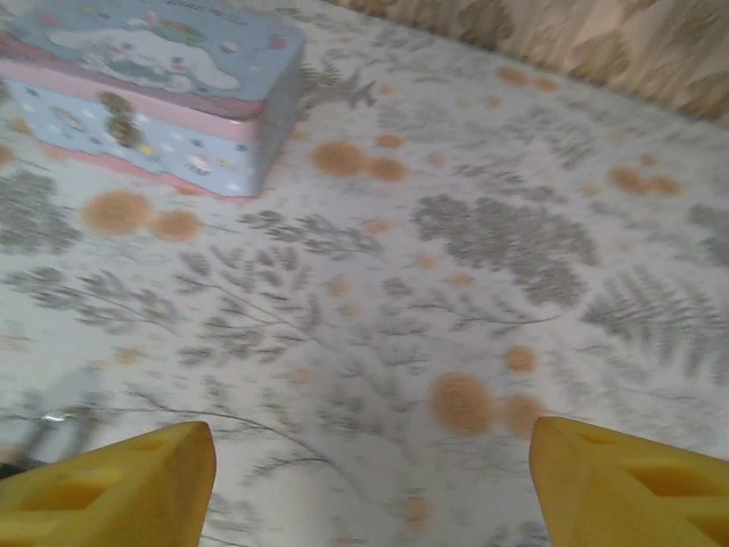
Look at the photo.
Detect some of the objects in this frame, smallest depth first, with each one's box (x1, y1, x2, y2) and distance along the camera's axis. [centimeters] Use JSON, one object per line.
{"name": "metal scissors", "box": [0, 368, 98, 480], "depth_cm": 22.9}
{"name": "blue pink tin box", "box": [0, 0, 305, 198], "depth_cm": 27.4}
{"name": "beige patterned curtain", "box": [328, 0, 729, 126], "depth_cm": 49.8}

